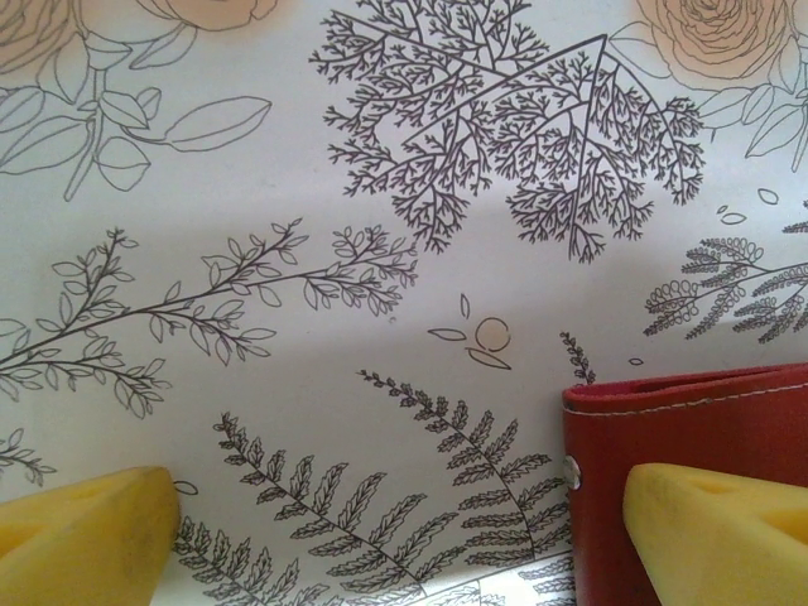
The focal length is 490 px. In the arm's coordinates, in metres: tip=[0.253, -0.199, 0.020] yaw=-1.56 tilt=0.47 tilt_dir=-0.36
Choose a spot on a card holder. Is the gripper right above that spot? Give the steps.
Card holder: at (730, 422)
Going straight down, the gripper lands at: (410, 469)
Error right in the picture ≈ 0.062 m
Error up in the picture ≈ 0.009 m
Picture right, in the arm's axes = (cos(yaw), sin(yaw)) = (cos(-1.56), sin(-1.56)) = (0.011, -1.000)
Picture up, in the arm's axes = (-sin(yaw), cos(yaw)) = (1.000, 0.011)
Move = error right × picture right + error up × picture up = 0.062 × (0.011, -1.000) + 0.009 × (1.000, 0.011) = (0.010, -0.062) m
Target = tip + move = (0.253, -0.199) + (0.010, -0.062) = (0.263, -0.261) m
Length of the move = √(0.010² + (-0.062)²) = 0.063 m
Lined up (within 0.02 m)? 0.063 ≥ 0.02, so no
